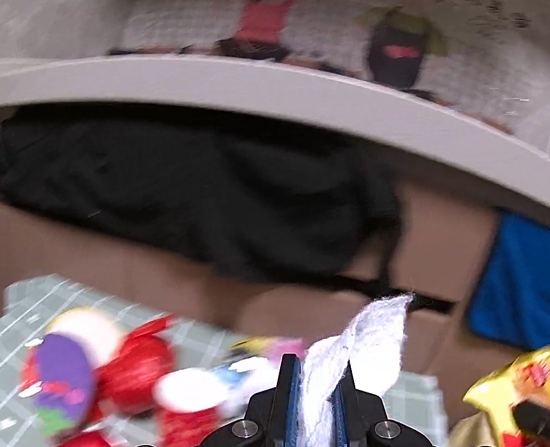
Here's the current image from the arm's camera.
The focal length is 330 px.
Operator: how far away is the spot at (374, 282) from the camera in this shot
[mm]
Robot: Around 373 mm.
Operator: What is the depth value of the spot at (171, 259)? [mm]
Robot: 420 mm or so.
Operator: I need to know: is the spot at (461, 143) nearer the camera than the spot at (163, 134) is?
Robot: Yes
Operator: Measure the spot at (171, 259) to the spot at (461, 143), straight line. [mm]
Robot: Close to 369 mm.
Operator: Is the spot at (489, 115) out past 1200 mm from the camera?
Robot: No
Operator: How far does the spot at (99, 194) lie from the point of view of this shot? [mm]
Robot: Depth: 390 mm.
